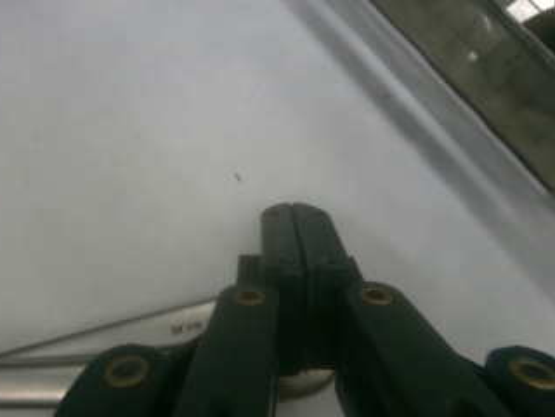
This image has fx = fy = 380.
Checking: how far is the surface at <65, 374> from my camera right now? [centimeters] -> 8.5 cm
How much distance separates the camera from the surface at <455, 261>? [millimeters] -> 115 mm
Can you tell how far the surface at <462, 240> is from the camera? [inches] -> 4.6 in
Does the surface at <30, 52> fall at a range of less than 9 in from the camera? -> Yes
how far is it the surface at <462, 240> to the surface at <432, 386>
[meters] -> 0.078 m
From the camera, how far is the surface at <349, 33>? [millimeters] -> 131 mm
